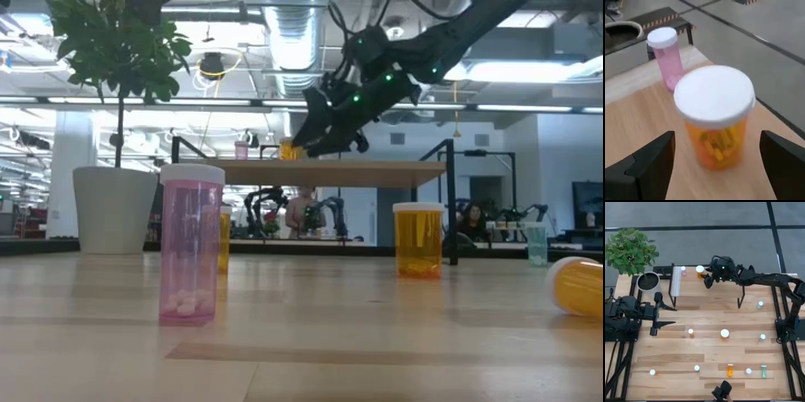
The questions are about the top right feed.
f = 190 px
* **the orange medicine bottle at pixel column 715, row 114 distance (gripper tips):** 0.025 m
